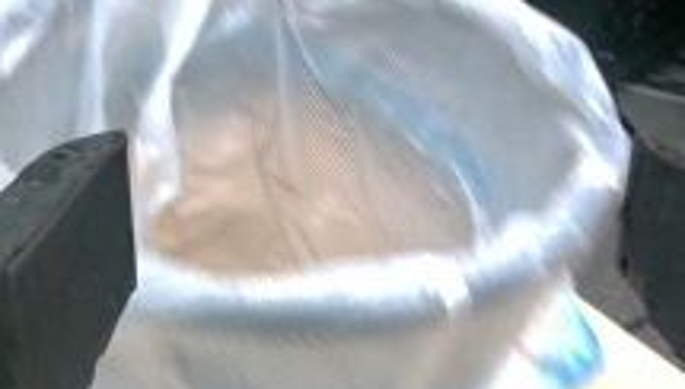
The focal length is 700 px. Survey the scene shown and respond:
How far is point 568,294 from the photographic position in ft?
0.89

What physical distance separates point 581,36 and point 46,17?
1720mm

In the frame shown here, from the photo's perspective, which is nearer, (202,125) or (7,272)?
(7,272)

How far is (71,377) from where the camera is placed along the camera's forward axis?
0.262 ft

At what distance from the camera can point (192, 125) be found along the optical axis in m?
0.36

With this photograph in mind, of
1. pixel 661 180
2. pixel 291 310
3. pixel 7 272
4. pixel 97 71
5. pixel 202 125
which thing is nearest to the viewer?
pixel 7 272

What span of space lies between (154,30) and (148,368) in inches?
7.31

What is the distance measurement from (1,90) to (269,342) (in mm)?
150

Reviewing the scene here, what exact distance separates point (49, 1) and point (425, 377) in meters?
0.21

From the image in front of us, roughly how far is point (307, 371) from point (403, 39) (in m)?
0.21

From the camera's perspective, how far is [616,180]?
210mm

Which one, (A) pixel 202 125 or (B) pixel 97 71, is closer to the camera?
(B) pixel 97 71

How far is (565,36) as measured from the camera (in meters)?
0.26

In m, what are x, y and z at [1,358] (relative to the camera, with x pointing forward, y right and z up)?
(0.067, -0.033, -0.016)

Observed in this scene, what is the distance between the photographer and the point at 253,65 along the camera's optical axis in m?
0.36

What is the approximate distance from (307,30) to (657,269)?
0.28 metres

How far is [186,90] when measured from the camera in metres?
0.35

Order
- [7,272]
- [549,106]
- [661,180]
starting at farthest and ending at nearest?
[549,106] > [661,180] > [7,272]

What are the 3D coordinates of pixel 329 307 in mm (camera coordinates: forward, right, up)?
(166, -3, -26)

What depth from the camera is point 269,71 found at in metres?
0.37

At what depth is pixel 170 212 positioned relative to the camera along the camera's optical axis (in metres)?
0.37

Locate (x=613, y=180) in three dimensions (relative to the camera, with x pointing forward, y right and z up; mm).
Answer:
(209, 80, 5)

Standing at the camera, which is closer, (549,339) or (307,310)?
(307,310)
